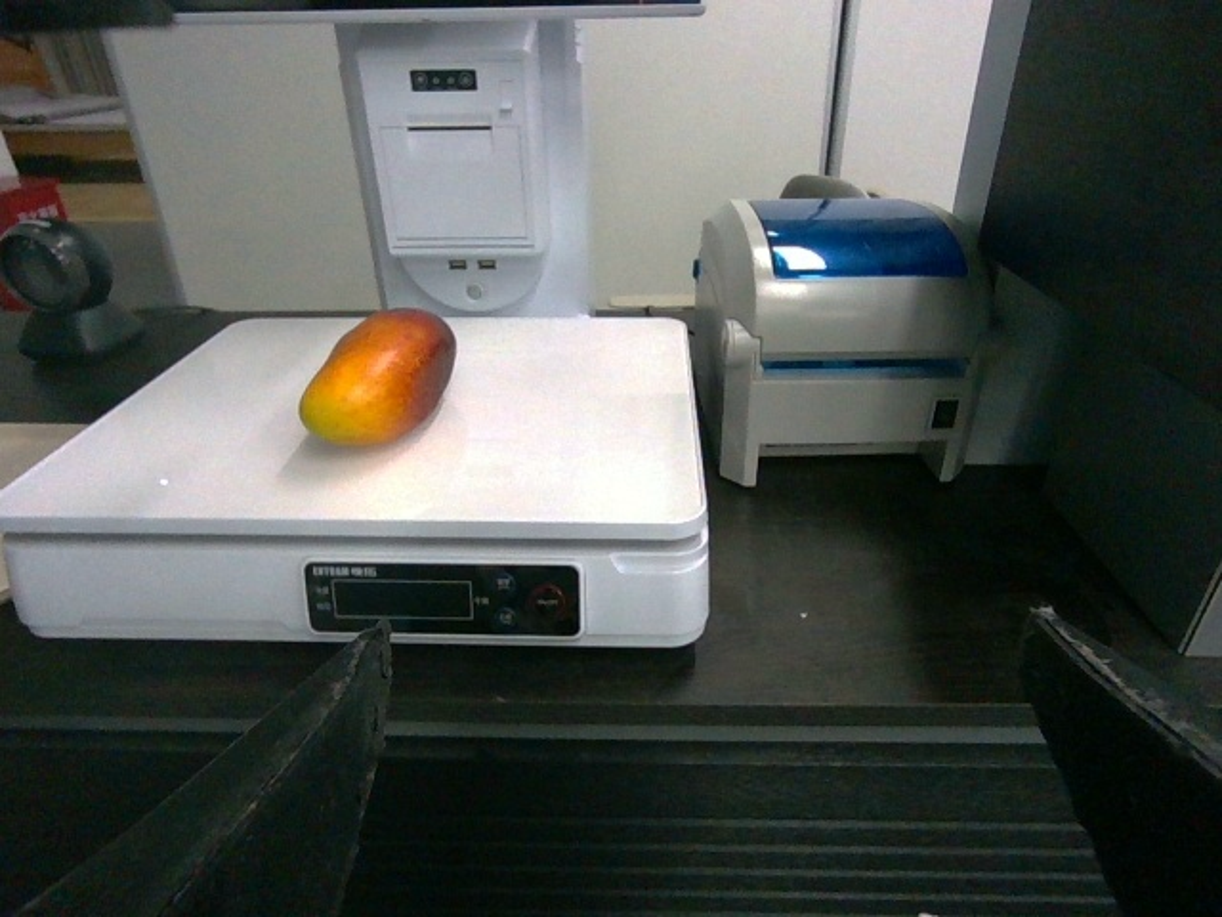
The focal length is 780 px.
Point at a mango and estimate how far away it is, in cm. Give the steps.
Pixel: (379, 377)
Edges: (335, 348), (431, 414)
Apparent size = √((431 − 335)² + (414 − 348)²) = 116 px
Physical size ≈ 6.0 cm
Distance from the camera = focal length × physical size ÷ apparent size = 780 × 6.0 ÷ 116 = 40.3 cm
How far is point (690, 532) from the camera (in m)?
0.367
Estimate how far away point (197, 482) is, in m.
0.392
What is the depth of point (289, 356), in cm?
54.0
